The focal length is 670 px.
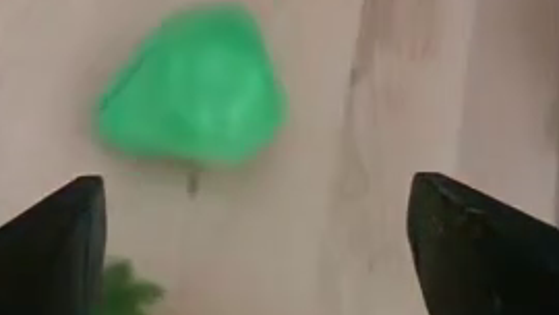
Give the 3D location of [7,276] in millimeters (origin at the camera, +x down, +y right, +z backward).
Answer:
(14, -32, -75)

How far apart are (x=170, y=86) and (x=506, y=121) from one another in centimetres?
14.4

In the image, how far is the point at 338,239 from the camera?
24.8cm

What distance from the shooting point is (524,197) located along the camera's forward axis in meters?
0.27

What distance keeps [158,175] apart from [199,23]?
0.193ft

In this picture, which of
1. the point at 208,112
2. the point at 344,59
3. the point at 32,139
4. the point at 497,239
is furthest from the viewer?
the point at 344,59

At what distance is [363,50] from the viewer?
10.36 inches

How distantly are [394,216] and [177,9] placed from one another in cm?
11.0

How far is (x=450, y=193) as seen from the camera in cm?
10.0

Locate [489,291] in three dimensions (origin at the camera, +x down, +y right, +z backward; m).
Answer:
(0.016, 0.025, -0.089)

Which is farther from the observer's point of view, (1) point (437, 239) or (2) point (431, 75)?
(2) point (431, 75)

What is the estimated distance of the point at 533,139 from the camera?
28.0 cm

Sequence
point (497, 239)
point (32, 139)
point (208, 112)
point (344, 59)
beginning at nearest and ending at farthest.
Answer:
point (497, 239), point (208, 112), point (32, 139), point (344, 59)

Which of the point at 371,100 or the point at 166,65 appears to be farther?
the point at 371,100

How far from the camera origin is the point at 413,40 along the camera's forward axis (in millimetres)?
270

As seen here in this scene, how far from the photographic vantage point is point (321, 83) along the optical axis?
0.26 m

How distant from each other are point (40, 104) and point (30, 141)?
1.3 centimetres

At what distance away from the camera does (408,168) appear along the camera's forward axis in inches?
10.29

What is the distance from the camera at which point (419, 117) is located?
266 millimetres

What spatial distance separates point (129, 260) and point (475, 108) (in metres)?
0.14

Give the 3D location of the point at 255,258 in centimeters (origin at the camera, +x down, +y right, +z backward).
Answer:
(3.4, -0.9, -23.8)
